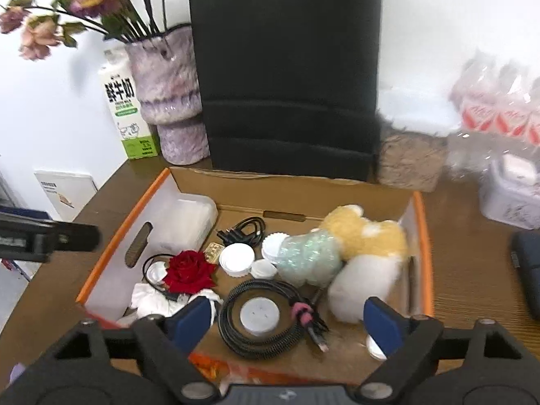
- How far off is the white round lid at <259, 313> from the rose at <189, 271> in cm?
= 9.1
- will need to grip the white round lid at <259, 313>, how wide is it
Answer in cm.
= 4.1
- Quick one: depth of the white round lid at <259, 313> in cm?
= 30.8
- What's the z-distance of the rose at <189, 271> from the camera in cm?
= 32.3
